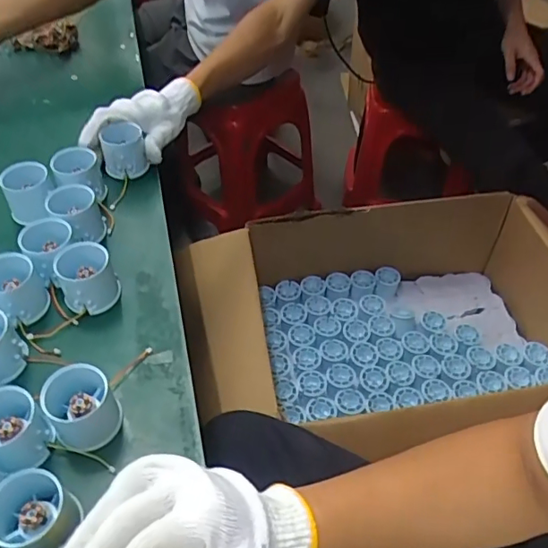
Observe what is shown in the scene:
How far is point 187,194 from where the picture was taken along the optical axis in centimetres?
168.4

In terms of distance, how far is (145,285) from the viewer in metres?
0.562

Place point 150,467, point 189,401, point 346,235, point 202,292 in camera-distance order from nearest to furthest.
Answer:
1. point 150,467
2. point 189,401
3. point 202,292
4. point 346,235

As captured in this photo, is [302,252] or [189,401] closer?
[189,401]

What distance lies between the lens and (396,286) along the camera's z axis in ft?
3.994

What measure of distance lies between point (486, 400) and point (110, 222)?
575mm

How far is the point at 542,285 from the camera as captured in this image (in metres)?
1.339

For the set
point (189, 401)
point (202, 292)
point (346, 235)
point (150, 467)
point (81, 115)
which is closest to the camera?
point (150, 467)

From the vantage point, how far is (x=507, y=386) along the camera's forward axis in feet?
3.331

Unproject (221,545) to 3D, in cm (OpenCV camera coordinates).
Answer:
(-3.1, 16.2, 32.0)

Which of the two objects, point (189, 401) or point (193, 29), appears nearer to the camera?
point (189, 401)

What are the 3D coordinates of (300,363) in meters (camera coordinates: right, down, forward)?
(0.053, 0.177, 1.065)

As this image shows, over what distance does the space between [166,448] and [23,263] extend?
0.238m

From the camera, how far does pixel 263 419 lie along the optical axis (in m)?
0.614

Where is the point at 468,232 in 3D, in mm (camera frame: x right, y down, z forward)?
(424, -91, 1164)

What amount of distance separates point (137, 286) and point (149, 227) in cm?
10.8

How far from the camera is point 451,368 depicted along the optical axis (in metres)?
1.050

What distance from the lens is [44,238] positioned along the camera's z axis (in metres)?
0.560

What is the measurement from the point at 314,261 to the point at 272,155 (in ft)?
2.994

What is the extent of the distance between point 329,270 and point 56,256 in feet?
2.507

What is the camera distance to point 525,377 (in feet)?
3.378

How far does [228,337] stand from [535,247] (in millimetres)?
766

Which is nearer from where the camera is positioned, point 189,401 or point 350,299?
point 189,401
